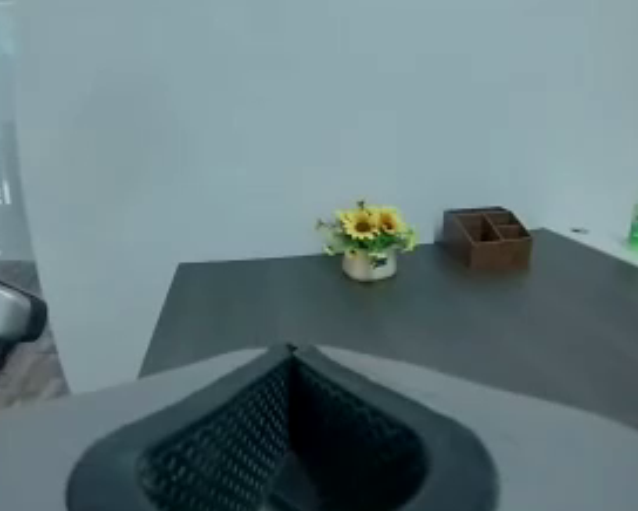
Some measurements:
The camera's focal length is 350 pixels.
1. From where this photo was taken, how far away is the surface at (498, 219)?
96.6 cm.
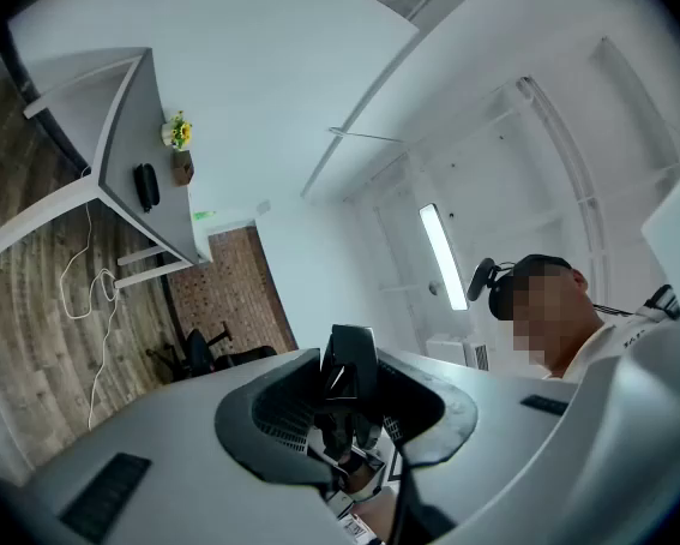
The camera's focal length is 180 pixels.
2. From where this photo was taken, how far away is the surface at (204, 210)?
176.3 cm.
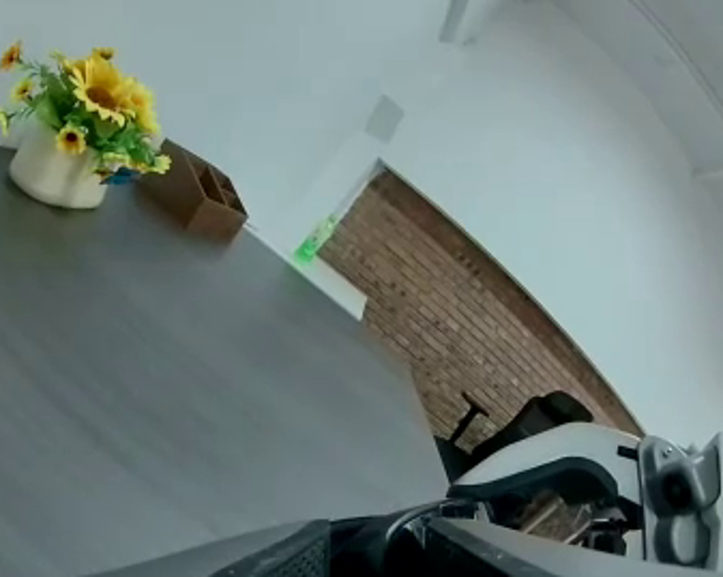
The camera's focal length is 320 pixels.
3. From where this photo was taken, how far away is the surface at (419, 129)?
178.6 cm.
